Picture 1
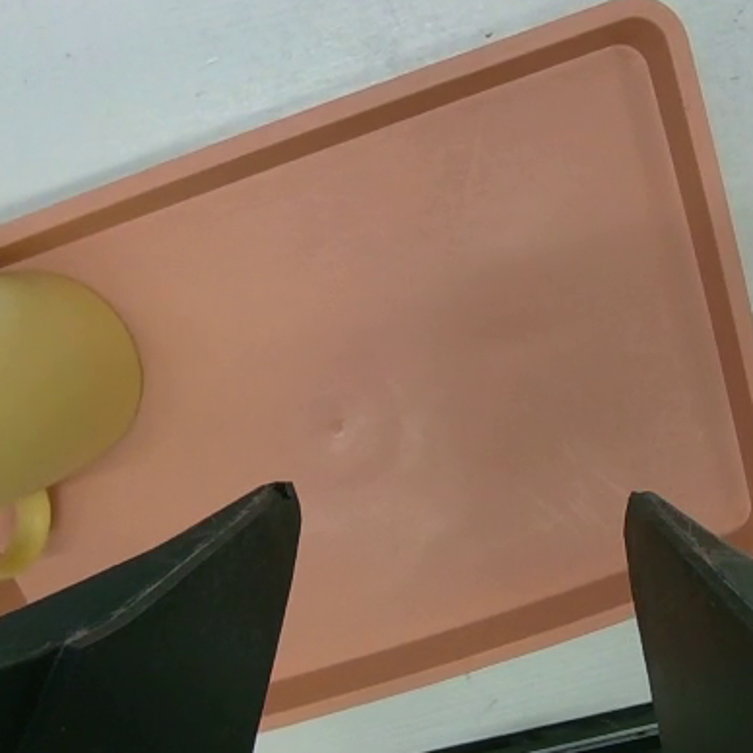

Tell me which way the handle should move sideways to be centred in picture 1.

right

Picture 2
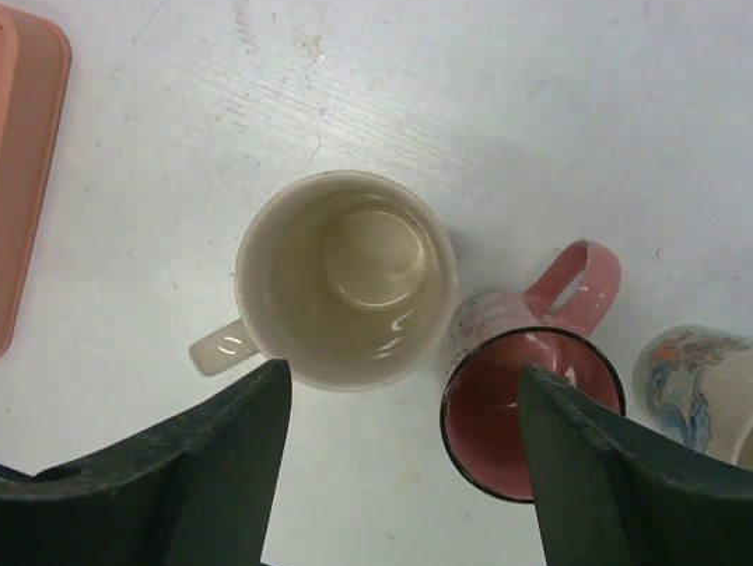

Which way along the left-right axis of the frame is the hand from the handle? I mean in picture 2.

left

